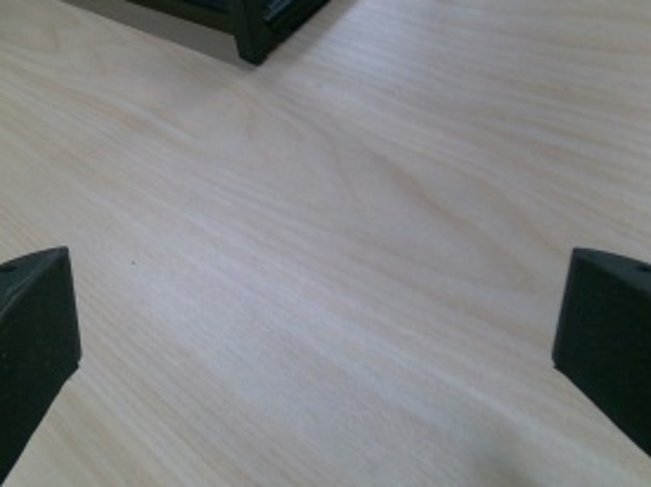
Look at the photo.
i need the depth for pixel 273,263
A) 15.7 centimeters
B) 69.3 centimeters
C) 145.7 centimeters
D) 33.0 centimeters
A
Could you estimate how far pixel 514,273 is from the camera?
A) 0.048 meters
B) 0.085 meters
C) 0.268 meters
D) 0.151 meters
D
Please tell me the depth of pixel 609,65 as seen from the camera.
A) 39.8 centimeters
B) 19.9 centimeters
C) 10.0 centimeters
B
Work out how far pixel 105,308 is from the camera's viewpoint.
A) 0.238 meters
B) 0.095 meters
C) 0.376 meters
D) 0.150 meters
D
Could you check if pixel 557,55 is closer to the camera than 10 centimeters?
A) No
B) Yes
A
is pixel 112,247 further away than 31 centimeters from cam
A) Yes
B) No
B
